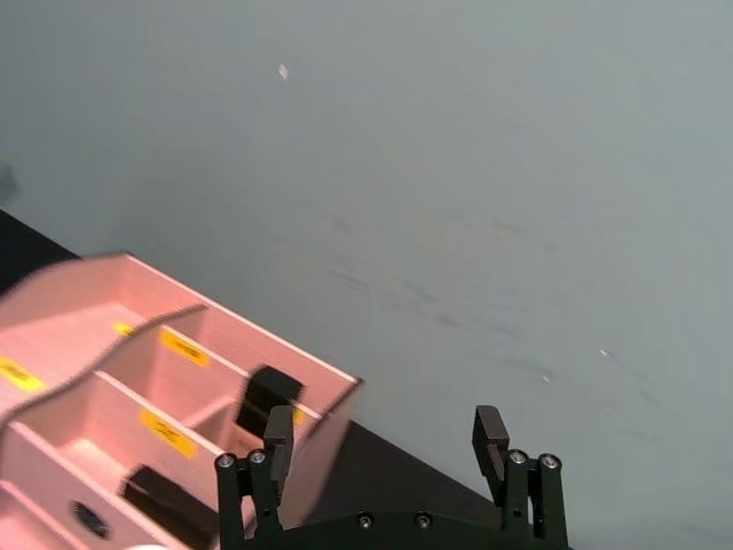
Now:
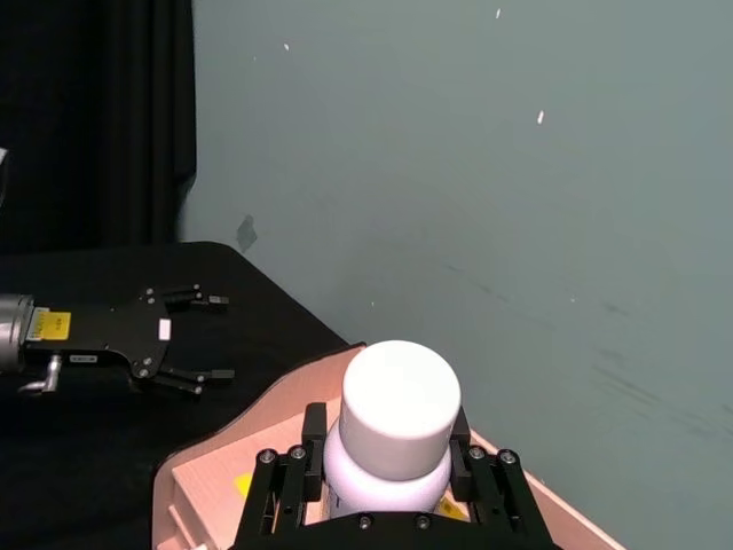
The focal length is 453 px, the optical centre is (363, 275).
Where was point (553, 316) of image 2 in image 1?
[301, 235]
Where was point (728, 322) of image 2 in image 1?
[407, 223]
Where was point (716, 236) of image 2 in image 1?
[397, 163]
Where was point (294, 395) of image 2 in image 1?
[56, 294]
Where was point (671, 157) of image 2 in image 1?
[369, 106]
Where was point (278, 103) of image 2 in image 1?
[39, 41]
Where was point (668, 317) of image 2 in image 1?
[374, 225]
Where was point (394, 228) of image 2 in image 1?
[169, 170]
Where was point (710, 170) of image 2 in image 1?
[391, 115]
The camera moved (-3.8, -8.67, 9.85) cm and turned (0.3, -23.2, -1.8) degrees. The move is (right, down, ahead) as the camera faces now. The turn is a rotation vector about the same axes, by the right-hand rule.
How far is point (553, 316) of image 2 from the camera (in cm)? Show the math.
In image 1: (301, 235)
Lens distortion: small
Corrected for the turn = (301, 235) rotated by (-0.3, 23.2, 1.8) degrees = (489, 237)
Parallax in y = 237 − 316 = -79 px
Pixels from centre = 237 − 275 = -38 px
Depth = (focal length × move down − pixels from centre × move ahead) / parallax = (453 × (-8.67) − (-38) × 9.85) / (-79) = (-3927.51 − (-374.3)) / (-79) = -3553.21 / (-79) = 45.0 cm
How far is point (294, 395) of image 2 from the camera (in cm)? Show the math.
In image 1: (56, 294)
Lens distortion: small
Corrected for the turn = (56, 294) rotated by (-0.3, 23.2, 1.8) degrees = (275, 288)
Parallax in y = 288 − 395 = -107 px
Pixels from centre = 288 − 275 = 13 px
Depth = (focal length × move down − pixels from centre × move ahead) / parallax = (453 × (-8.67) − 13 × 9.85) / (-107) = (-3927.51 − 128.05) / (-107) = -4055.56 / (-107) = 37.9 cm
